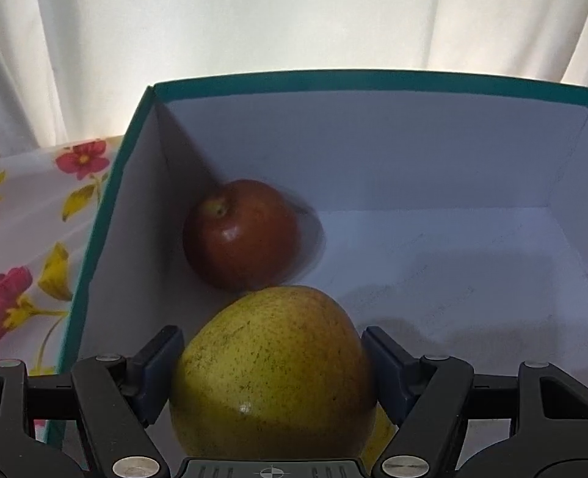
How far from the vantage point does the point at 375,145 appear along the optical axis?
27.1 cm

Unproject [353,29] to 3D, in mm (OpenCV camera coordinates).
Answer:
(50, -169, 343)

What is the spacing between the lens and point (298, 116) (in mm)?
254

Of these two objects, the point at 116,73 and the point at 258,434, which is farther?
the point at 116,73

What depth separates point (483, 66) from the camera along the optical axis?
0.397 m

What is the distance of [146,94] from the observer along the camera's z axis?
22.7cm

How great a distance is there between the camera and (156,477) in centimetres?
6.0

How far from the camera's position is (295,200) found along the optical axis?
30.5 cm

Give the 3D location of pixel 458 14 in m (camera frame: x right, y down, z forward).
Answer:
(0.146, -0.194, 0.348)

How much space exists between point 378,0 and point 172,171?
21.2 cm

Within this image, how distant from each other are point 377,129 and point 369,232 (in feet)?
0.242

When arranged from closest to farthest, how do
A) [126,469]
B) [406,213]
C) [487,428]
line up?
[126,469]
[487,428]
[406,213]

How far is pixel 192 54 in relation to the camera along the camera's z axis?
32.3 centimetres

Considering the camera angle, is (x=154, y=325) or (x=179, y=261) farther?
(x=179, y=261)

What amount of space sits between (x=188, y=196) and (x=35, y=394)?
217mm

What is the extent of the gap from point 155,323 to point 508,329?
0.204 meters

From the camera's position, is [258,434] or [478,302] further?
[478,302]

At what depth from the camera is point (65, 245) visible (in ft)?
0.966

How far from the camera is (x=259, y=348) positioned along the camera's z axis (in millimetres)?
105

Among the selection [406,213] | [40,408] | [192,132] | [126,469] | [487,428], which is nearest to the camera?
[126,469]

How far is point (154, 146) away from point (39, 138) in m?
0.178

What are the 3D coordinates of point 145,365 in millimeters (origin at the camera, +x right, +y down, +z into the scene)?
(-36, 31, 104)

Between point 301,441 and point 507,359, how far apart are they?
0.189 metres
